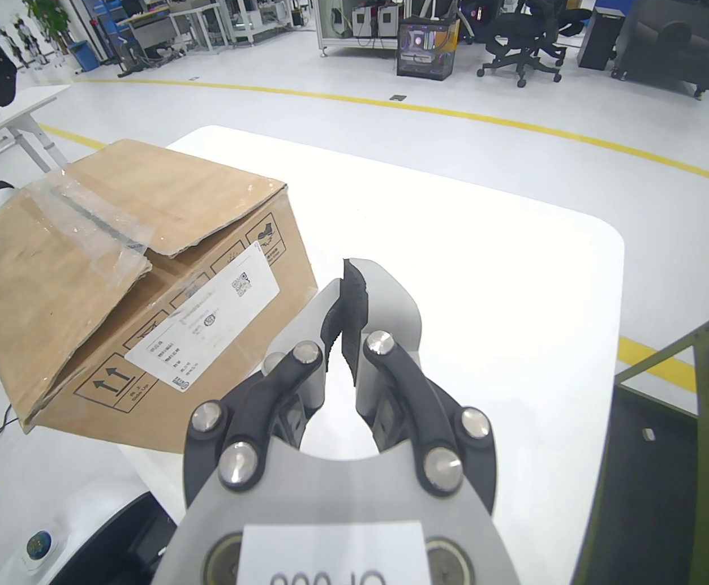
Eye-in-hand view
What distance separates the white table near (x=505, y=246) from the camera?
=> Looks like 38.5 cm.
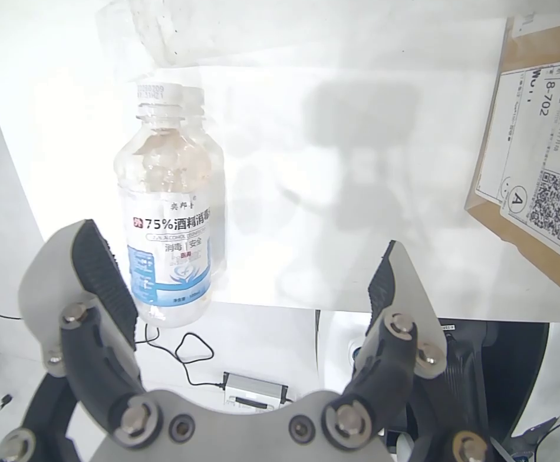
What distance separates the surface at (x=272, y=204) from the camera?
=> Looks like 23.1 cm.
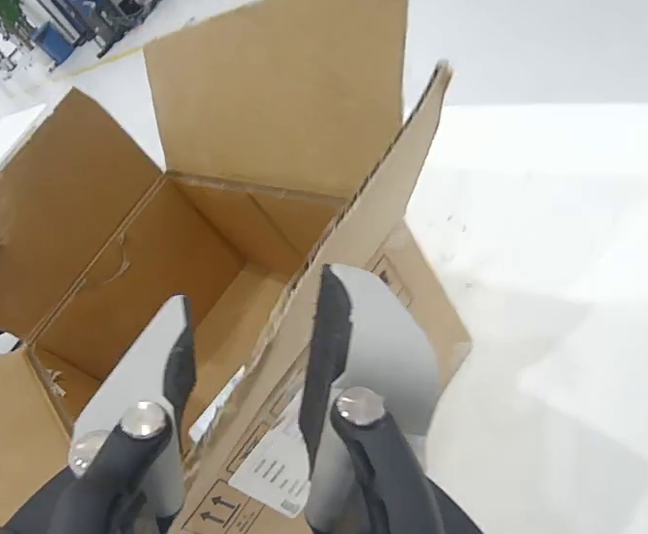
What distance separates the open cardboard box near (x=194, y=230) from the camera?
=> Looks like 51.1 cm.
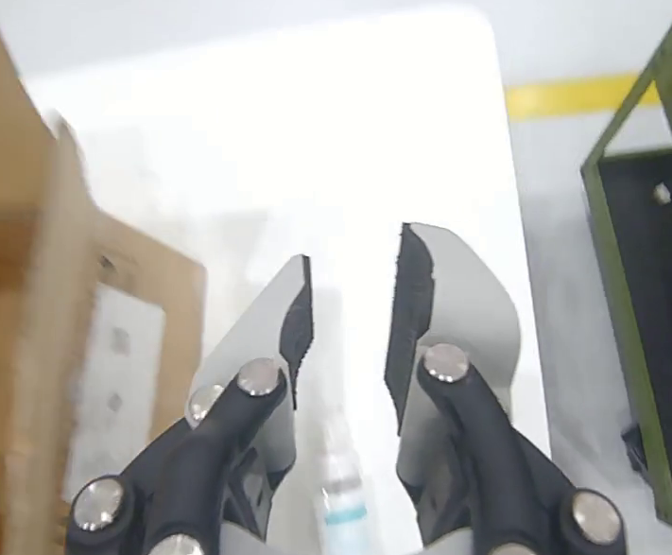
What distance separates the surface at (x=217, y=439) from the camera?
=> Looks like 7.8 cm.
